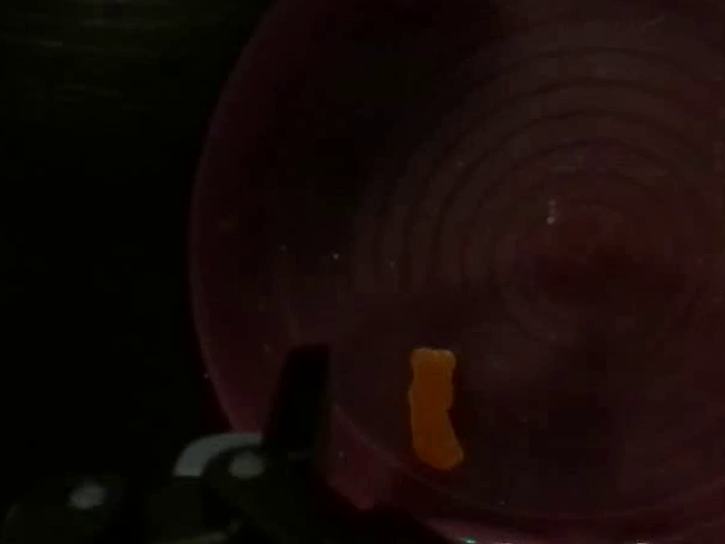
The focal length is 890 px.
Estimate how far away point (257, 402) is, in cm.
22.9
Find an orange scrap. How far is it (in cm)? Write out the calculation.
Pixel: (433, 364)
Edges: (429, 349), (438, 469)
Span in the image = √((438 − 429)² + (469 − 349)²) = 120 px
Real span ≈ 3.3 cm
Distance from the camera = focal length × real span ÷ span in the image = 890 × 3.3 ÷ 120 = 24.5 cm
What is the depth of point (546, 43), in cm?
20.3
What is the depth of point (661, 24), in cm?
20.1
